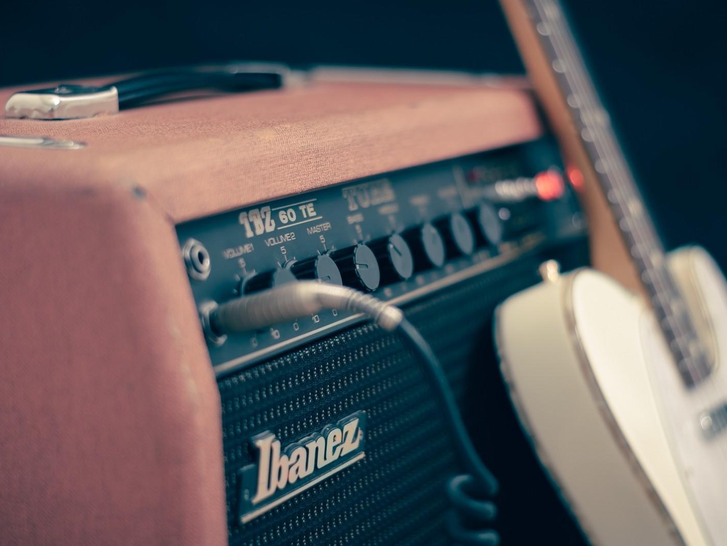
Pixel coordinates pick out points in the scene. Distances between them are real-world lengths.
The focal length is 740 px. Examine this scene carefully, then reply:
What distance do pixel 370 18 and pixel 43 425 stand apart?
1.09 m

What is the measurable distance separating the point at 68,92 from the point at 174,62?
62 centimetres

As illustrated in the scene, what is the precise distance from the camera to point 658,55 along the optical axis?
4.32 feet

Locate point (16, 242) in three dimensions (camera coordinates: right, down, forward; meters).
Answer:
(-0.18, -0.02, 0.37)

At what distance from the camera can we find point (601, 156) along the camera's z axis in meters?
0.80

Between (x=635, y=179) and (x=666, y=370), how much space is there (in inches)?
28.6

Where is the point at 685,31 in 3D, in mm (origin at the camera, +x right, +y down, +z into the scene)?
(560, -419, 1292)

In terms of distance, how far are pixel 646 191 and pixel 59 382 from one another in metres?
1.25

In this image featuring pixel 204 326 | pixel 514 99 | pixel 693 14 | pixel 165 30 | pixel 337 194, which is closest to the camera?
pixel 204 326

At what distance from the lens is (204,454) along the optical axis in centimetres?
35

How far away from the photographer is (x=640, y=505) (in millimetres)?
618

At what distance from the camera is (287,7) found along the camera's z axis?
1227mm

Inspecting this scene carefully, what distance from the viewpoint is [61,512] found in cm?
39

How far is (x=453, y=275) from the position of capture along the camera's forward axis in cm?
62

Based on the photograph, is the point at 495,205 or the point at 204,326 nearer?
the point at 204,326

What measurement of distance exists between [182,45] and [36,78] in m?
0.23

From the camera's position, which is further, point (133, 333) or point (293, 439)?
point (293, 439)

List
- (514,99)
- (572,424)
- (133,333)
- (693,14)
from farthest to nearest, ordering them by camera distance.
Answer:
(693,14)
(514,99)
(572,424)
(133,333)

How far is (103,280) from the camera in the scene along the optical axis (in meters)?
0.35

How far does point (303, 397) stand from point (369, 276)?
0.31ft

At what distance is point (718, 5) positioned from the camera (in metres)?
1.27

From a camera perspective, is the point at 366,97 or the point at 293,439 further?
the point at 366,97

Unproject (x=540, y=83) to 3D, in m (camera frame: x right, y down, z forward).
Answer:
(0.20, -0.21, 0.83)
